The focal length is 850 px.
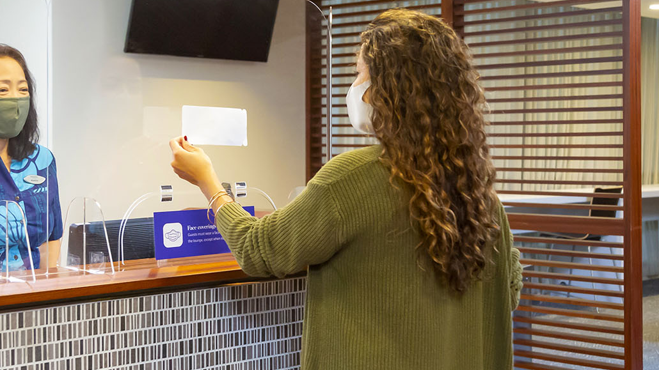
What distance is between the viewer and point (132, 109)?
76.9 inches

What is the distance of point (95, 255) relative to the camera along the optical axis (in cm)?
188

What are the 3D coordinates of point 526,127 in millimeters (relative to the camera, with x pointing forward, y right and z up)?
(5167, 1185, 345)

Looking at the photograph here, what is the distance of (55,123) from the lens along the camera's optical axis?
1.86 meters

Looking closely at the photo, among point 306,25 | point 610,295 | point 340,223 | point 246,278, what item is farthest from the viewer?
point 610,295

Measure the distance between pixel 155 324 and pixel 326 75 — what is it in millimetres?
913

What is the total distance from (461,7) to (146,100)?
9.18 ft

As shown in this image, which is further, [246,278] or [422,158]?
[246,278]

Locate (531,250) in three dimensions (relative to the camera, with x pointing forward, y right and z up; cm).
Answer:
(424, 100, -33)

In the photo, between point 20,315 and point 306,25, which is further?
point 306,25

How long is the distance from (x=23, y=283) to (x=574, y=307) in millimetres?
5334

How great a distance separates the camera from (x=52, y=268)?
1.83 metres

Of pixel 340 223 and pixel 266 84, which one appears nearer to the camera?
pixel 340 223

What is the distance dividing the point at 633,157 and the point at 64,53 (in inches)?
110

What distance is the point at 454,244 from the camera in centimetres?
146

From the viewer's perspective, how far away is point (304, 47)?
90.1 inches

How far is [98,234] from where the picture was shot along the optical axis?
1.89m

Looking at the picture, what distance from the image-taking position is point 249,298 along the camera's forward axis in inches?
73.1

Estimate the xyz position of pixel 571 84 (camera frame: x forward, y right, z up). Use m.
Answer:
(4.01, 1.13, 0.47)

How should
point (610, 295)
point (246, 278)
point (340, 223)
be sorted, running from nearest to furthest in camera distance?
point (340, 223) → point (246, 278) → point (610, 295)

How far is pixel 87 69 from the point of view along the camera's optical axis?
194 centimetres

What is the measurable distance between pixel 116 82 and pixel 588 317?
8.89 feet

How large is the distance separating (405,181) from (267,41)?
874 millimetres
